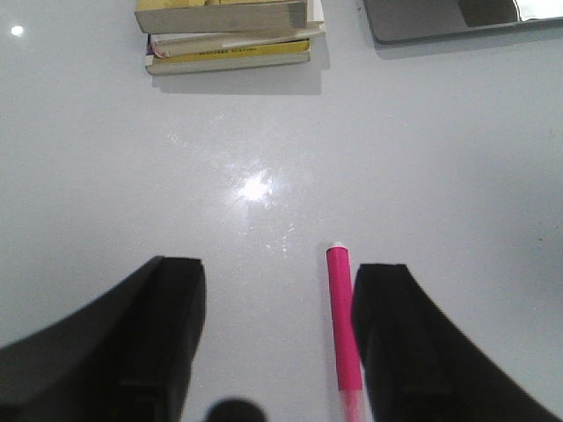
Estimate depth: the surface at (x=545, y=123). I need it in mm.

359 millimetres

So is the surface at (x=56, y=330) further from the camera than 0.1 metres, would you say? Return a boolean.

false

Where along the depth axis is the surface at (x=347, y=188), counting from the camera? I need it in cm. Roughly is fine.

34 centimetres

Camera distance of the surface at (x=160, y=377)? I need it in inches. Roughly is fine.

3 inches

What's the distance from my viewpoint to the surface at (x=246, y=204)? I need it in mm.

343 millimetres

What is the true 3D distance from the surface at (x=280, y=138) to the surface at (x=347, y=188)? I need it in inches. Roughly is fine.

3 inches

